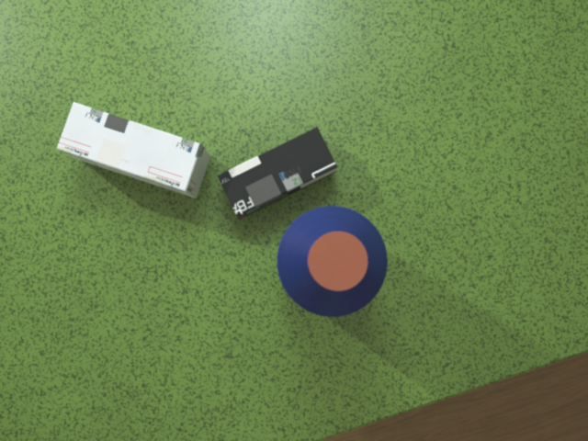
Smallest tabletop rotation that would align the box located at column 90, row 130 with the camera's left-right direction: 18°
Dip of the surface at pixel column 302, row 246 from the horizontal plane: 56°
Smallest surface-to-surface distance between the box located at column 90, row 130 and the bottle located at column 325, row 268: 74 mm
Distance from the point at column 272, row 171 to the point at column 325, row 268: 137 mm
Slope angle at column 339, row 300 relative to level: 56°
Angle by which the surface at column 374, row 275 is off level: 56°
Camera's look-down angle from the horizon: 86°
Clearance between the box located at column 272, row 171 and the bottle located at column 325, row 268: 23 mm
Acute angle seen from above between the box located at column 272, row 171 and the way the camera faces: 62°
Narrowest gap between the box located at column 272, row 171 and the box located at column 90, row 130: 14 mm
